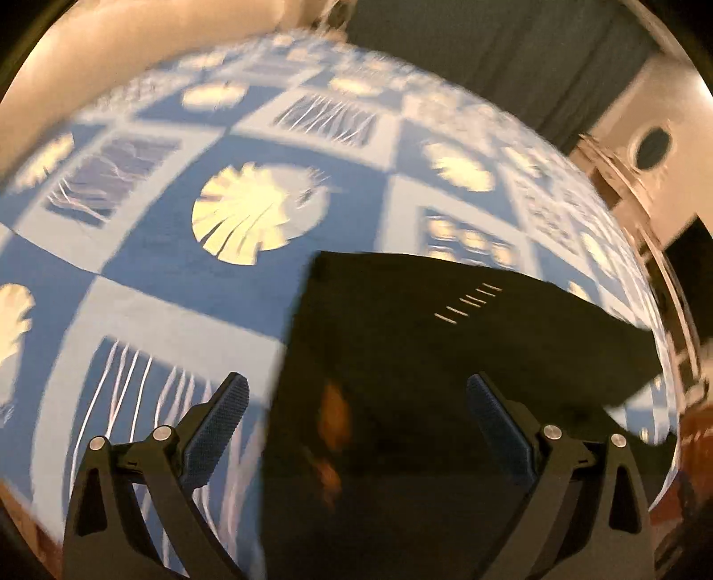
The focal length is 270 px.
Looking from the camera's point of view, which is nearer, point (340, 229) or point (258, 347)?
point (258, 347)

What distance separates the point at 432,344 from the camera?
0.635 feet

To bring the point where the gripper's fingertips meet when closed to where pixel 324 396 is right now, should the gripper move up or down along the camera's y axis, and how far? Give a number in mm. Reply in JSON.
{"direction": "down", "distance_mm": 25}

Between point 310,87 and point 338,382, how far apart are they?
57.7 cm

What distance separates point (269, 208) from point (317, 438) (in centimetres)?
19.6

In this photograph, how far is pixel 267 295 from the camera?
189 millimetres

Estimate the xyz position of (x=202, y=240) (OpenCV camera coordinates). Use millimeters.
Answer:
(-127, -47, 195)

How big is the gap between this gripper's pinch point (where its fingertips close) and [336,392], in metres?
0.041

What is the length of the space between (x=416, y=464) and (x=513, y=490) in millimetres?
87

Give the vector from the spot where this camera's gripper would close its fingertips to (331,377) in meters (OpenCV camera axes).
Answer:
(-0.016, 0.015, 0.036)

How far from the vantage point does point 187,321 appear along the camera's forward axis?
159 mm

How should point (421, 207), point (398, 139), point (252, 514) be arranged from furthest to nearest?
point (398, 139)
point (421, 207)
point (252, 514)

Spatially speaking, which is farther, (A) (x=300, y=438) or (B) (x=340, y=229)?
(B) (x=340, y=229)

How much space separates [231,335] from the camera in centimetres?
16.6

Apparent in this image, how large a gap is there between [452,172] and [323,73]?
480mm

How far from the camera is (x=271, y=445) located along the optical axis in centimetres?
13.6

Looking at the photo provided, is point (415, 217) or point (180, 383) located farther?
point (415, 217)

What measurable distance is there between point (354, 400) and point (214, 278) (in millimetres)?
131

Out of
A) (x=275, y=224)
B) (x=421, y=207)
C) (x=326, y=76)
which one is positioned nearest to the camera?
(x=275, y=224)

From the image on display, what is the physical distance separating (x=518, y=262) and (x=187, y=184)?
395 millimetres

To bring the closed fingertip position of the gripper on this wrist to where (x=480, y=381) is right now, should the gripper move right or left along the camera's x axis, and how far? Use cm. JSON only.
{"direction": "right", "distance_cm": 5.0}

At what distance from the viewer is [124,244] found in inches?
6.60

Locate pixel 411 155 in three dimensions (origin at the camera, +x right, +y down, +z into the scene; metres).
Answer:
(0.083, -0.218, 0.370)

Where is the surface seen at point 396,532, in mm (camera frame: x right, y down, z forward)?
(24, 141, 119)

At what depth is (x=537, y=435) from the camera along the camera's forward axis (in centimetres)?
6.4

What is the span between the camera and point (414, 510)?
0.420 feet

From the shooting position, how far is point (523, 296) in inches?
9.89
